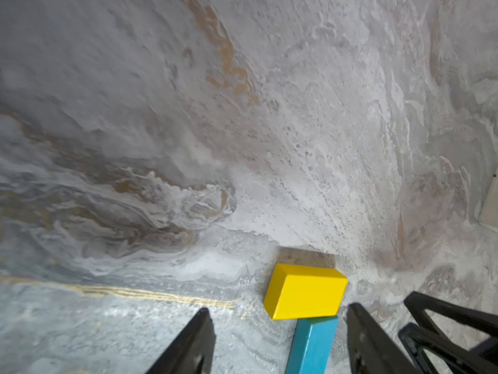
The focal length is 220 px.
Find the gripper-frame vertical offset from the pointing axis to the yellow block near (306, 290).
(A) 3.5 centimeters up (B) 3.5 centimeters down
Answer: (B) 3.5 centimeters down
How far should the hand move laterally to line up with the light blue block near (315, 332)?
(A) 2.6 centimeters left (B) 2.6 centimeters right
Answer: (B) 2.6 centimeters right
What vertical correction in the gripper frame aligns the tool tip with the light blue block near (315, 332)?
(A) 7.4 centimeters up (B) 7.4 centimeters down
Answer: (B) 7.4 centimeters down
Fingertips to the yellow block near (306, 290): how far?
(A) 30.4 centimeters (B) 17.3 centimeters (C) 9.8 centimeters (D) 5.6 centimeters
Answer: (D) 5.6 centimeters
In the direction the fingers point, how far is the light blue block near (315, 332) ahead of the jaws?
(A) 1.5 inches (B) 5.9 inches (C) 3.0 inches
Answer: (A) 1.5 inches
